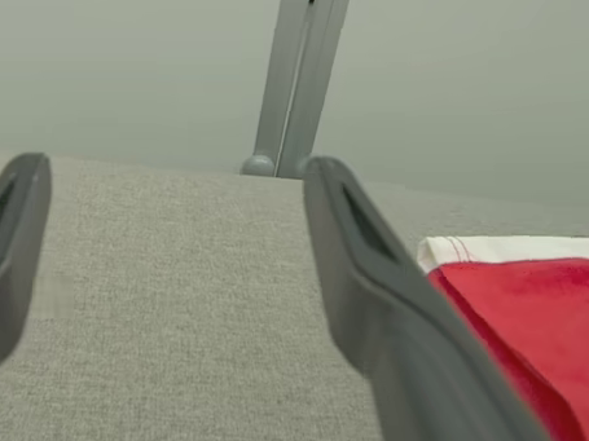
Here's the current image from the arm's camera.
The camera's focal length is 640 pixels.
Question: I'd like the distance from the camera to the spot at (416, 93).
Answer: 780 millimeters

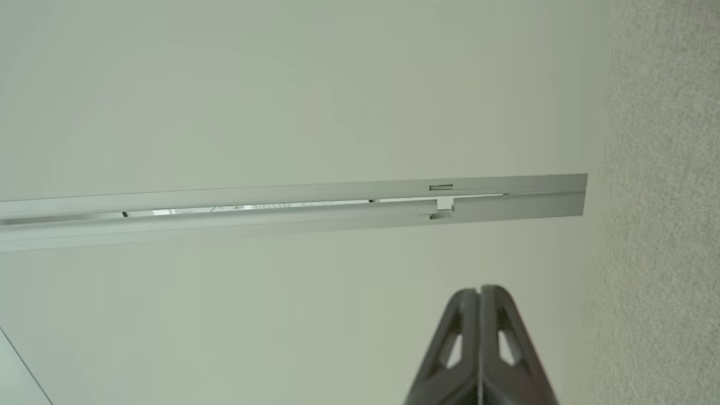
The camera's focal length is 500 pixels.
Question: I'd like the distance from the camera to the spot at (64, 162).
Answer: 805 millimeters

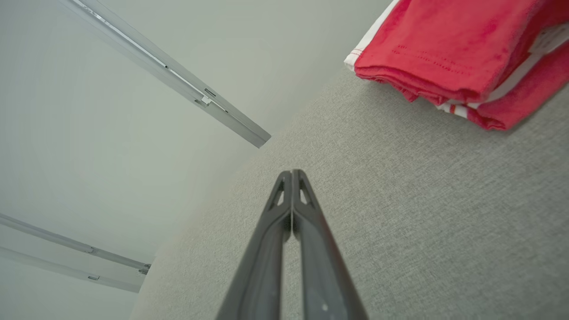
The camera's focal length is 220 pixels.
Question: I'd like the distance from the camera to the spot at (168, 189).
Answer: 893 millimeters

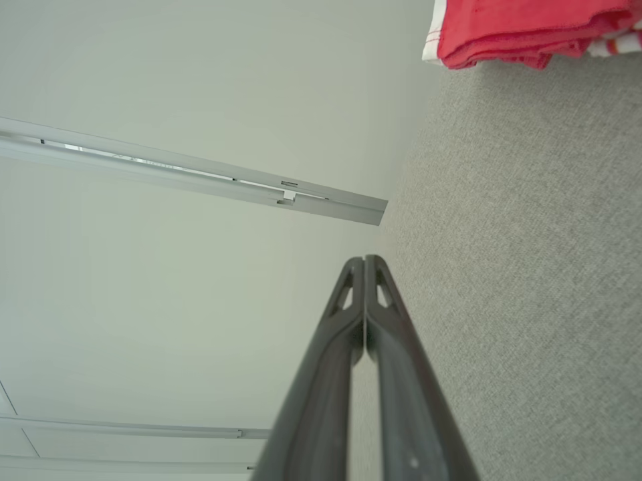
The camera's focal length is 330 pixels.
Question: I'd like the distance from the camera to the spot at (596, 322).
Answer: 128 millimeters

